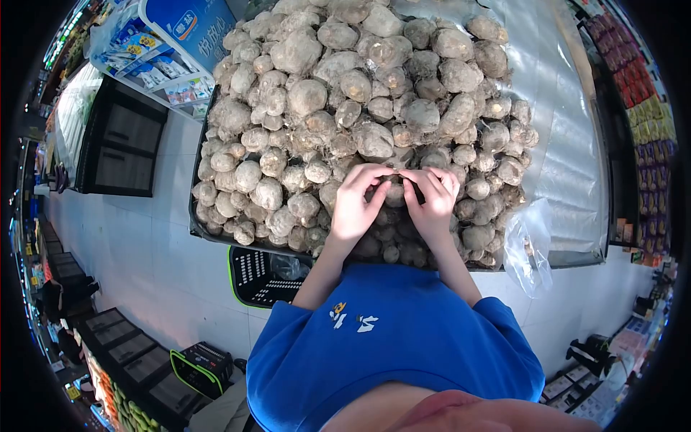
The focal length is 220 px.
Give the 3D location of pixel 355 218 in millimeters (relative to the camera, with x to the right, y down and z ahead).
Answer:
(10, 15, 299)

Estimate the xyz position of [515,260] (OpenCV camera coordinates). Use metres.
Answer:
(0.365, 0.116, 0.370)

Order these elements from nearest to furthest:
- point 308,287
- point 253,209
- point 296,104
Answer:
point 296,104 → point 308,287 → point 253,209

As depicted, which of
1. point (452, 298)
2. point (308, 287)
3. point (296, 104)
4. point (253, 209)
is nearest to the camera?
point (452, 298)

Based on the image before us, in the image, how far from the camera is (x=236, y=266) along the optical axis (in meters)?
1.109

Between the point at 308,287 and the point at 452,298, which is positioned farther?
the point at 308,287

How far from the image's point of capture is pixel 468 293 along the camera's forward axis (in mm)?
336

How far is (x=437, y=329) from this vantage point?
0.735ft

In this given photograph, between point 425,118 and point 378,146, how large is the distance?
3.38 inches

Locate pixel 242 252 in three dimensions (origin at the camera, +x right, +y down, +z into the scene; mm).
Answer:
(-609, 261, 1155)

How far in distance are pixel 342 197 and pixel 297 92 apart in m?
0.181

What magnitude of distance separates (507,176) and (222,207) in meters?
0.612

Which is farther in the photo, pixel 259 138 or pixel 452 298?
pixel 259 138

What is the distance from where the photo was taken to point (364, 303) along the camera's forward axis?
10.79 inches

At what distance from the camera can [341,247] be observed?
317mm

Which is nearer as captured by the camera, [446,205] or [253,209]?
[446,205]

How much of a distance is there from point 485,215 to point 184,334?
9.161 ft

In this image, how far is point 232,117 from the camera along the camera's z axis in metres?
0.380

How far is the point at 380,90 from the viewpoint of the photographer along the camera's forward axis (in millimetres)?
339

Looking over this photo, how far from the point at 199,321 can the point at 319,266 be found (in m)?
2.114

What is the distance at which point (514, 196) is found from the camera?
358 mm

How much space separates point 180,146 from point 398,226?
7.115 feet

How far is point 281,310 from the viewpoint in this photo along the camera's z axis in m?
0.344
